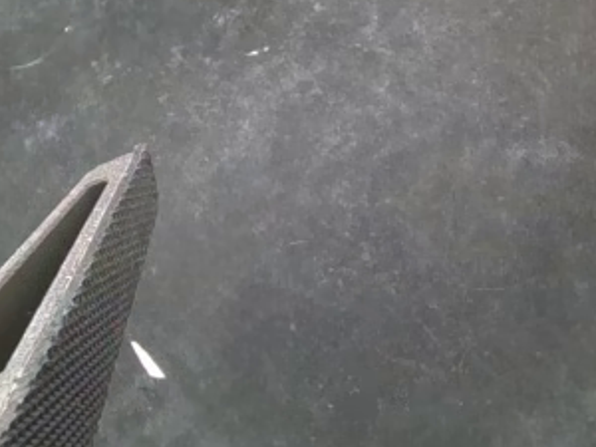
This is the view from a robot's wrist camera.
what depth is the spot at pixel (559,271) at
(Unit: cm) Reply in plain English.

It's 23.9 centimetres away.

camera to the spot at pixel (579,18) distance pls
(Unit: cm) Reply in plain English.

Estimated at 26.7 centimetres.

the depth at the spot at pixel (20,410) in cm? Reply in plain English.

About 8.4 centimetres.

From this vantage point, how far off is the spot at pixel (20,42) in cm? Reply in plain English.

Roughly 34.5 centimetres from the viewpoint.

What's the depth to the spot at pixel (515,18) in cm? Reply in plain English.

Maybe 27.5 centimetres.

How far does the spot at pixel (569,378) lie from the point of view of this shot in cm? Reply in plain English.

Somewhere near 22.7 centimetres.

